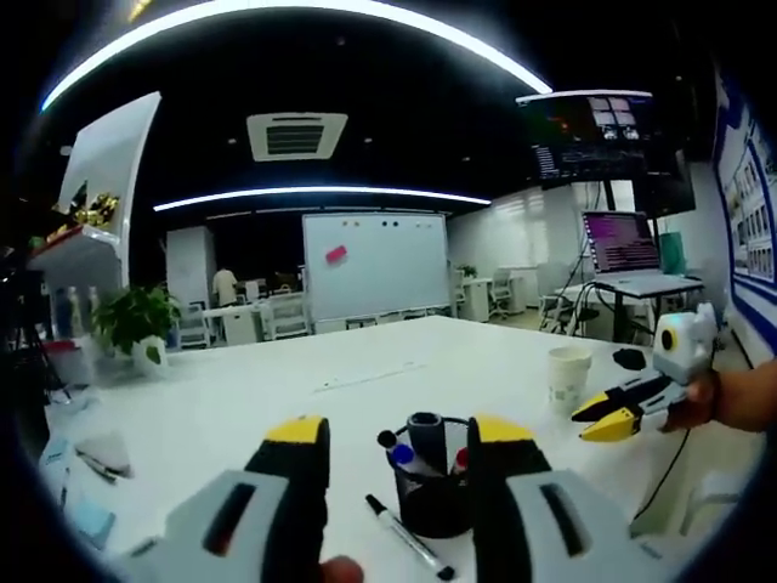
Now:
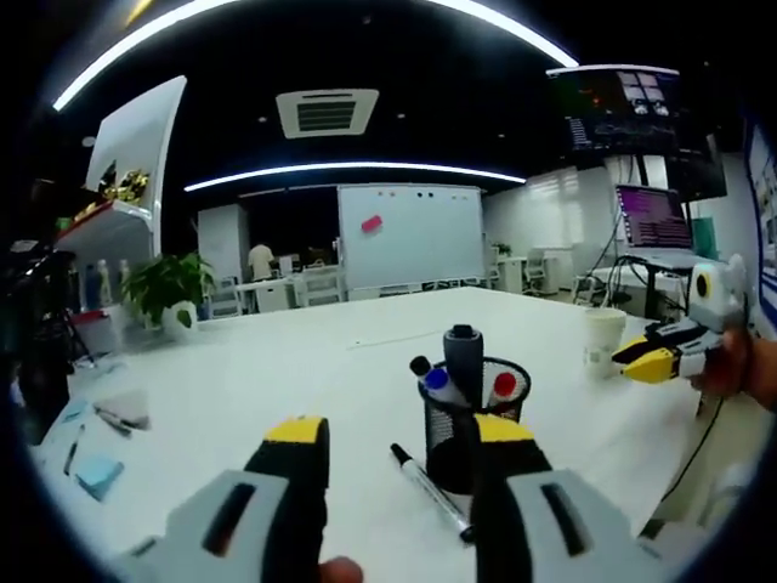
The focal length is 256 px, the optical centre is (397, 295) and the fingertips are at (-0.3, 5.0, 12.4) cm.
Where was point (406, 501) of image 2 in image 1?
[384, 546]
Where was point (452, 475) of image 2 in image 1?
[425, 524]
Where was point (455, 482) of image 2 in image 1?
[429, 529]
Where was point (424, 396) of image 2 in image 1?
[393, 465]
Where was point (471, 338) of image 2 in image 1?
[433, 423]
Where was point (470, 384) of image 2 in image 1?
[434, 457]
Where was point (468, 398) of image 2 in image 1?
[434, 468]
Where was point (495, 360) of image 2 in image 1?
[461, 421]
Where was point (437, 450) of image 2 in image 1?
[411, 497]
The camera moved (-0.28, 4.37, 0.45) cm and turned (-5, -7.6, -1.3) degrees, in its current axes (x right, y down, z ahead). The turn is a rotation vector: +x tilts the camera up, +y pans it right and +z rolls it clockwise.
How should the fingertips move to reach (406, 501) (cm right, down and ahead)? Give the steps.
Same point in image 1: (384, 546)
Lens distortion: too large to triangulate
Depth by eye ≈ 16.3 cm
Right of the camera ≈ 0.8 cm
Down from the camera ≈ 17.3 cm
From the fingertips = (right, down, depth) - fingertips = (0.8, 17.3, 16.3) - (-0.3, 5.0, 12.4) = (1.1, 12.3, 3.9) cm
Would the fingertips close on that exact spot? no
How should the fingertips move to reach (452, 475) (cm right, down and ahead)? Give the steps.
Same point in image 1: (425, 524)
Lens distortion: too large to triangulate
Depth by eye ≈ 16.5 cm
Right of the camera ≈ 4.4 cm
Down from the camera ≈ 14.5 cm
From the fingertips = (right, down, depth) - fingertips = (4.4, 14.5, 16.5) - (-0.3, 5.0, 12.4) = (4.7, 9.5, 4.1) cm
Would the fingertips close on that exact spot? no
